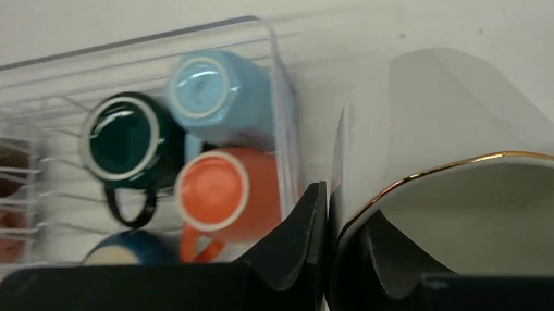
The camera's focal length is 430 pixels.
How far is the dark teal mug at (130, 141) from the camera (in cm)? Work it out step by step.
Real span: about 9.1 cm
Edges: (106, 99), (158, 191)
Span in pixels = sqrt((158 - 106)^2 + (191 - 99)^2) = 106 px
Depth = focal length * real span / span in pixels = 430 * 9.1 / 106 = 36.9 cm
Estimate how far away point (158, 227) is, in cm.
45.4
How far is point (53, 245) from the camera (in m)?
0.477
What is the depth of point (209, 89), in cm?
32.5
